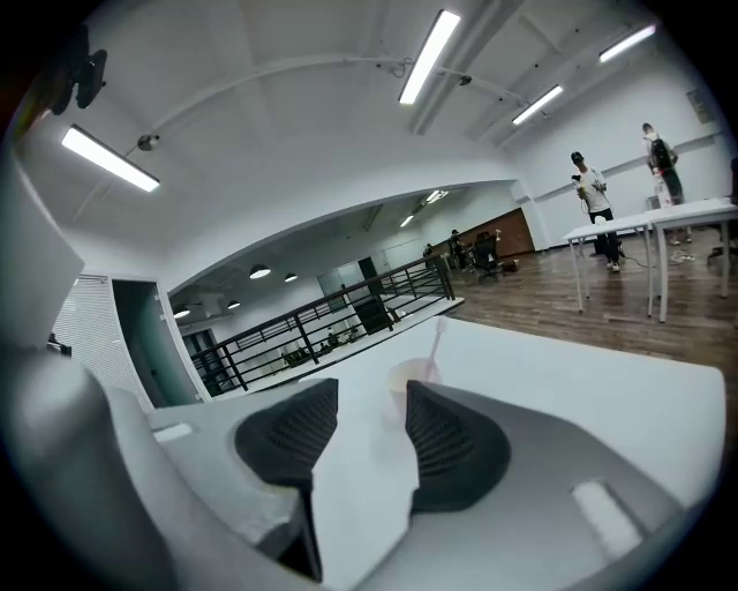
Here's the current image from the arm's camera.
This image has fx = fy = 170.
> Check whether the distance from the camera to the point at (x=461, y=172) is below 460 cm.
yes
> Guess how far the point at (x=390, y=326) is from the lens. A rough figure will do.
269 cm
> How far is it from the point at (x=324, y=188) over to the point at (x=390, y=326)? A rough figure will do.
236 cm
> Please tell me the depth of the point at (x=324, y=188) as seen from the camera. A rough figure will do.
237 cm
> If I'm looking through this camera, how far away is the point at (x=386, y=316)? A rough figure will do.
269 cm
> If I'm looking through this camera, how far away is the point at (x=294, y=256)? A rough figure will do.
556 cm
